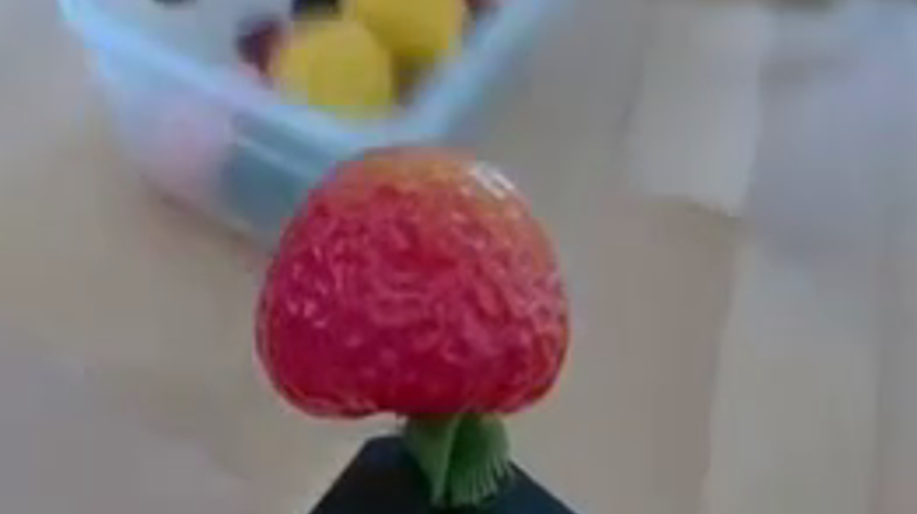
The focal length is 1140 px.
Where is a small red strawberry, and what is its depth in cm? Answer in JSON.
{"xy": [414, 323], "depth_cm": 9.7}
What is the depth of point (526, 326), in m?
0.099
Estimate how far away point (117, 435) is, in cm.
32.6
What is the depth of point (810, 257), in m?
0.379
